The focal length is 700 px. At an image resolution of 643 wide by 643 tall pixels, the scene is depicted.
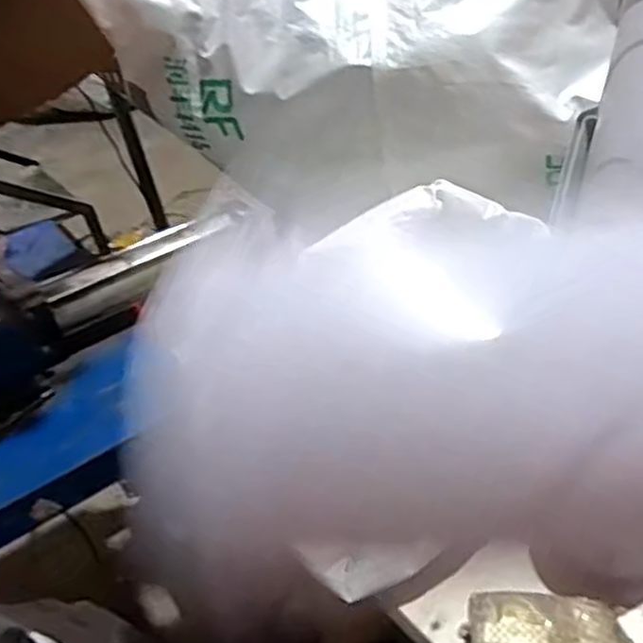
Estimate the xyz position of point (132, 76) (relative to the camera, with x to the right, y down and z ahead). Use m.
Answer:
(-0.222, -0.301, 0.866)

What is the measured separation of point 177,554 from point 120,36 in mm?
966

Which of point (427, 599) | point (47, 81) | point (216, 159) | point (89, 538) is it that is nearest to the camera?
point (427, 599)

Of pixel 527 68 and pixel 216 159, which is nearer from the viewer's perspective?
pixel 527 68

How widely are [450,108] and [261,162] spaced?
244mm

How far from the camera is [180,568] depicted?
140.2 cm

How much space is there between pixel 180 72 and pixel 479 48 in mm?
348

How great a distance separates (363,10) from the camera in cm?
79.3

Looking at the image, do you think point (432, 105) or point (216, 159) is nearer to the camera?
point (432, 105)

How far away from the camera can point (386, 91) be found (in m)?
0.786

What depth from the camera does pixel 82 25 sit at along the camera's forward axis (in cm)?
70.1

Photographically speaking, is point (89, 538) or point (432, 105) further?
point (89, 538)

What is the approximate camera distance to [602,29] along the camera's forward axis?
0.766m

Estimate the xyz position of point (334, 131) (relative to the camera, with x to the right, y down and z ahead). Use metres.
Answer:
(0.021, -0.233, 0.837)

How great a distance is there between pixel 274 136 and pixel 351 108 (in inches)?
4.02

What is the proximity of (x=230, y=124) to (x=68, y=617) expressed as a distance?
64.2 cm

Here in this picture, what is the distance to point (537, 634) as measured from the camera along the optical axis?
0.503 m

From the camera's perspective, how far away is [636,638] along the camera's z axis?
1.727 feet

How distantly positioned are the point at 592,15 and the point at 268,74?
15.19 inches

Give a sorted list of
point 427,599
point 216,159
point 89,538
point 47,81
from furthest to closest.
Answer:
point 89,538 → point 216,159 → point 47,81 → point 427,599

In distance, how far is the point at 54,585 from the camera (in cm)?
135.5

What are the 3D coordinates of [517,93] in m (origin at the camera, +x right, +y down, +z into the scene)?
(0.229, -0.266, 0.766)

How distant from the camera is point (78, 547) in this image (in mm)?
1383
